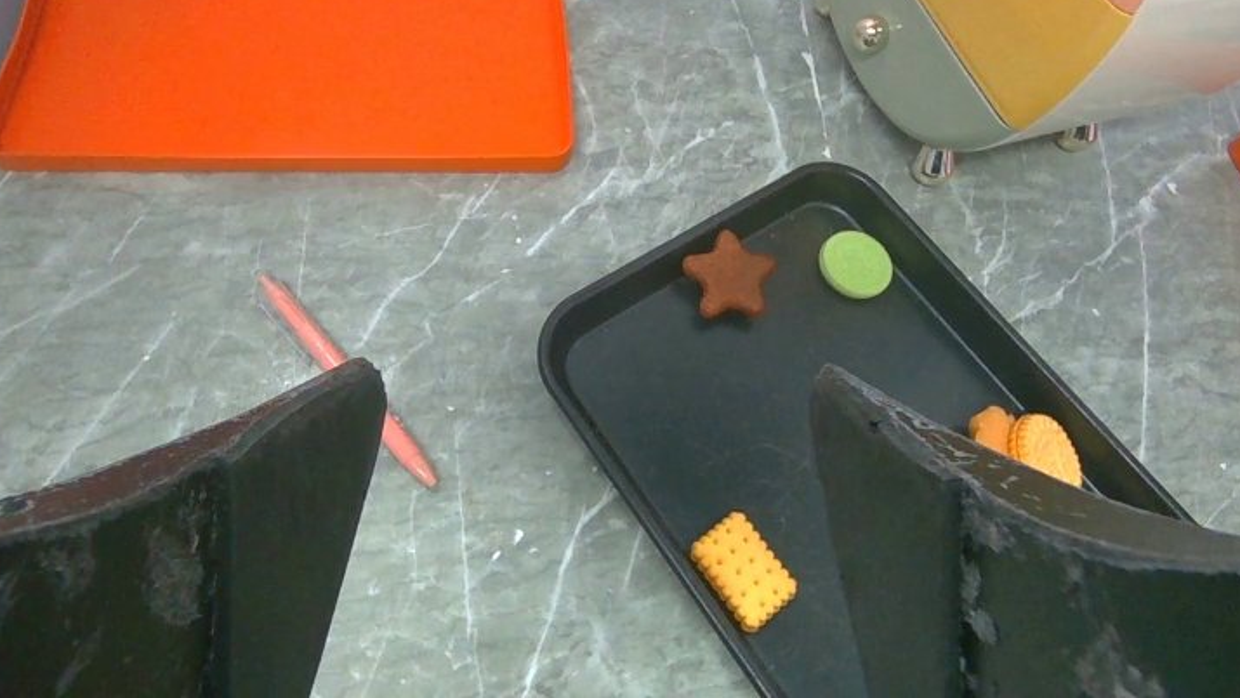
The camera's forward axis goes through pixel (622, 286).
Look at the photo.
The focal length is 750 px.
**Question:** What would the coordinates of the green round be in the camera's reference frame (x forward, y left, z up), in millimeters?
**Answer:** (449, -138, 19)

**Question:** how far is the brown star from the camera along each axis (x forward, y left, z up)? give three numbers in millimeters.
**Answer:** (419, -60, 8)

